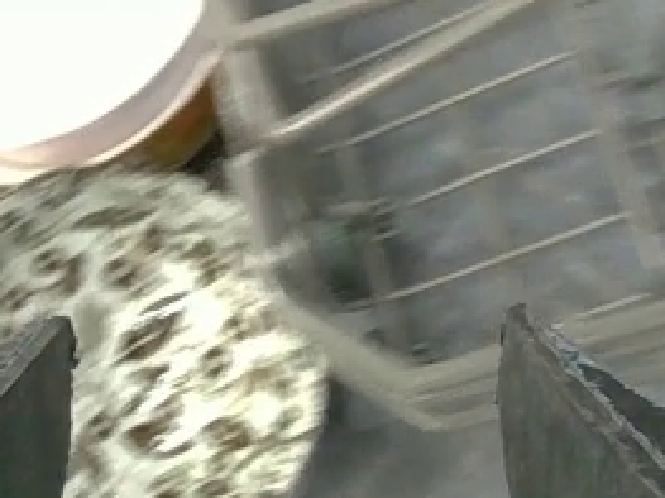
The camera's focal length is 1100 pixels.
Query: From the camera, how far is the point at <195, 59>? In mm, please.
Result: The point at <195, 59> has a depth from the camera of 327 mm.
Query: camera to the point at <269, 385> distance pls
In mm, please.
Result: The point at <269, 385> lies at roughly 328 mm from the camera.
Query: How far does the point at <398, 254> lie from the point of view of this shot? In mm, please.
Result: In this image, the depth of the point at <398, 254> is roughly 399 mm.
Query: What distance is the point at <97, 170> from the camera at? In mm, please.
Result: The distance between the camera and the point at <97, 170> comes out to 305 mm.
Query: Looking at this photo, is the point at <173, 476> or the point at <618, 104> farther from where the picture was taken?
Result: Depth comparison of the point at <173, 476> and the point at <618, 104>: the farther is the point at <618, 104>.
Query: Camera distance of the point at <623, 395>? In mm, please.
Result: Judging by eye, the point at <623, 395> is 113 mm from the camera.
Query: If I drew a straight line from the point at <623, 395> to the point at <195, 59>, how long would it be? In mm, please.
Result: The straight-line distance between the point at <623, 395> and the point at <195, 59> is 237 mm.
